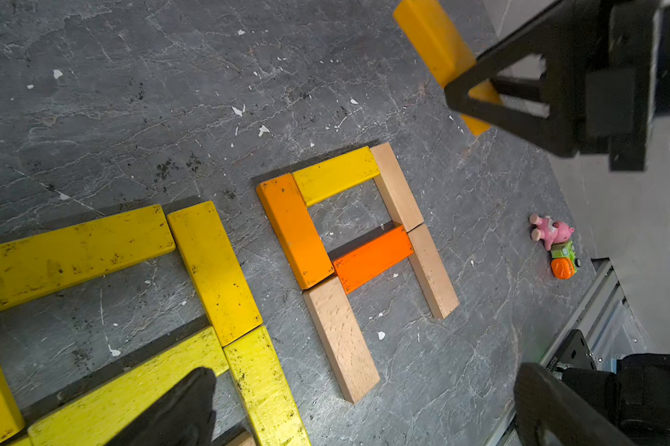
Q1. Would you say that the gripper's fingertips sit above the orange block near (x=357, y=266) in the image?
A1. No

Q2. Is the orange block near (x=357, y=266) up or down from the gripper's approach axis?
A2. Down

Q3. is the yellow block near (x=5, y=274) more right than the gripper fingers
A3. No

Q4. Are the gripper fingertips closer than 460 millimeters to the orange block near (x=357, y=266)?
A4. Yes

